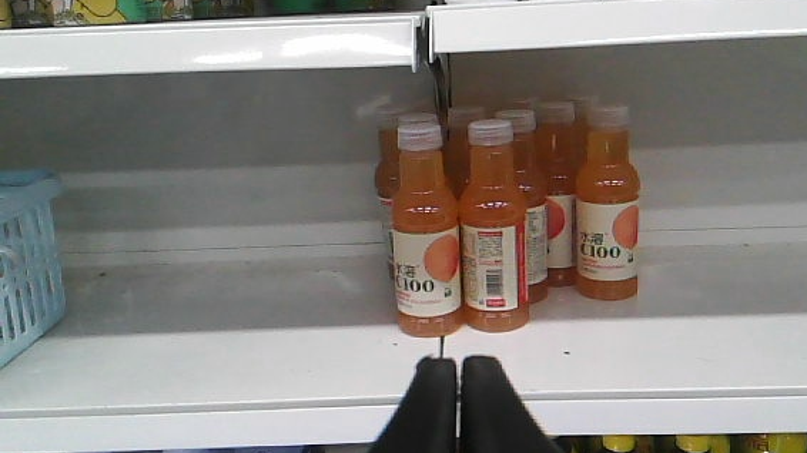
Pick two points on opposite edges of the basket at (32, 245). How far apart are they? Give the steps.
True size ≈ 16.8 cm
Endpoints: (32, 171), (32, 342)
Size in pixels = 342 − 171 = 171 px
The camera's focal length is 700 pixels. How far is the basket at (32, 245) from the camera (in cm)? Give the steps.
Depth = focal length × true size ÷ size in pixels = 700 × 16.8 ÷ 171 = 68.8 cm
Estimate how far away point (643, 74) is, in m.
0.819
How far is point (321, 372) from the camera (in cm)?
61.2
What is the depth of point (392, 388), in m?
0.581
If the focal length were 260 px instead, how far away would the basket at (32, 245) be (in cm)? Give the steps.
Depth = focal length × true size ÷ size in pixels = 260 × 16.8 ÷ 171 = 25.5 cm
